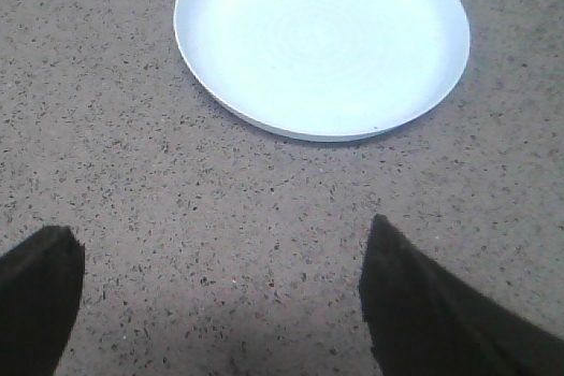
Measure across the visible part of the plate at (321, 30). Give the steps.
Physical size ≈ 18.0 cm
Opposite edges: (175, 33), (468, 33)
Size in the image = 468 - 175 = 293 px
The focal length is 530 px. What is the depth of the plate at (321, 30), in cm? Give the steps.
Depth = focal length * physical size / size in the image = 530 * 18.0 / 293 = 32.6 cm
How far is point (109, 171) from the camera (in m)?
0.293
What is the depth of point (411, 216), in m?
0.279
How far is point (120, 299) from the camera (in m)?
0.255
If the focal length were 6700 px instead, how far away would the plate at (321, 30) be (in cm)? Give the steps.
Depth = focal length * physical size / size in the image = 6700 * 18.0 / 293 = 411.6 cm
